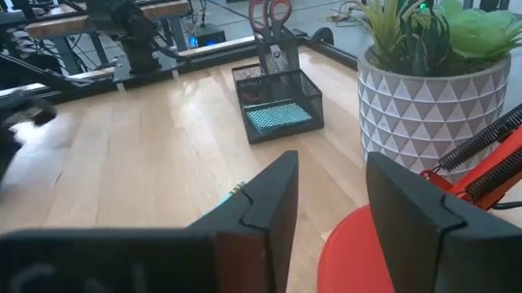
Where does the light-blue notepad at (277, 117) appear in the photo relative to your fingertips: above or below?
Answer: above
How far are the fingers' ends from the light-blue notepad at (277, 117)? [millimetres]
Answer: 323 mm
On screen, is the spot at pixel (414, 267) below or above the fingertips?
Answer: below
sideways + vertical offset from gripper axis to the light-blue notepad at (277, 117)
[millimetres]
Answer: 49 mm to the left, 96 mm down
